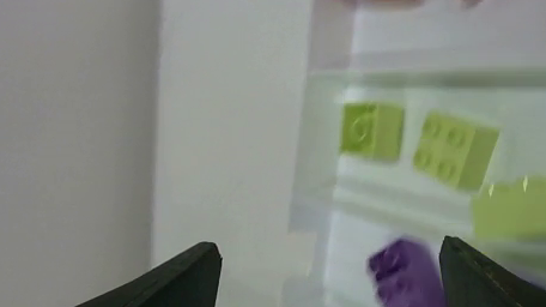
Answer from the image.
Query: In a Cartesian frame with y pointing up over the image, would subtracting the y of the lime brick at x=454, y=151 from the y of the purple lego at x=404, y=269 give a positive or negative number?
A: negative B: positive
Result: A
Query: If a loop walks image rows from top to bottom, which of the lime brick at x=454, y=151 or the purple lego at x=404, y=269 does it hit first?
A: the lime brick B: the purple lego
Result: A
